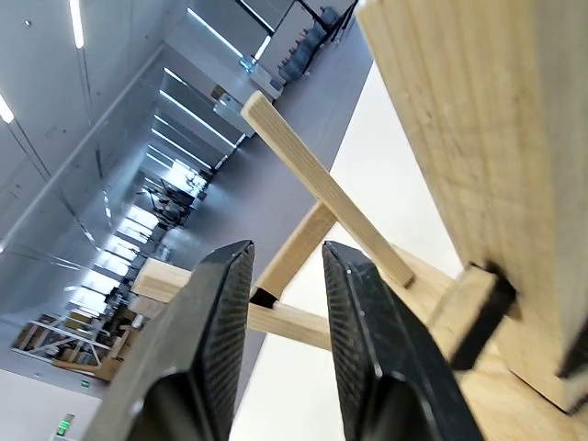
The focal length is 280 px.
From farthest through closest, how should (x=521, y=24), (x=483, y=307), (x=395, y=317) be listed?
(x=483, y=307) → (x=395, y=317) → (x=521, y=24)

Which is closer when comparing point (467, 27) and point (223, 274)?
point (467, 27)

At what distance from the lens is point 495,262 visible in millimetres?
84

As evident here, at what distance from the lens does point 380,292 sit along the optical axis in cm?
6.6

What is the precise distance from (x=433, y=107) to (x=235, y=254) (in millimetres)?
62

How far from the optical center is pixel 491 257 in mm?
84

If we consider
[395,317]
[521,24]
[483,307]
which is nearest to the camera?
[521,24]

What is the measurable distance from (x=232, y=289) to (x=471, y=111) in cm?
6.6

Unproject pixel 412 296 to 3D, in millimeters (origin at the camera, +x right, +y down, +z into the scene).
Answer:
(119, 62, 280)

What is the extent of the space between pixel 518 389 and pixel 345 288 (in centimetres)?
18.1

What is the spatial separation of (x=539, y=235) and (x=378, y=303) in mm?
39

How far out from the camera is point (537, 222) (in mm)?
60

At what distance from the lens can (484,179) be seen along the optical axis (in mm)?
64

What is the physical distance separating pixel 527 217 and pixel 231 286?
0.230 ft

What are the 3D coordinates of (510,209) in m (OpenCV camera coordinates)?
(0.050, -0.006, 0.064)

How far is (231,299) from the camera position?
0.069 m

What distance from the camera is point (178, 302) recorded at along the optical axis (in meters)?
0.063

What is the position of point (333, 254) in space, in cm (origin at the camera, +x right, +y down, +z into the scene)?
(1.2, 0.6, 8.5)

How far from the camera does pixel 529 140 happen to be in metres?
0.049

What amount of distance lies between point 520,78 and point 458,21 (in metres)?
0.013

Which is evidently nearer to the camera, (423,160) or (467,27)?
(467,27)

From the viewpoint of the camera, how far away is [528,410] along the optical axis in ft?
0.533

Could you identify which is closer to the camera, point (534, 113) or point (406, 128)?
point (534, 113)
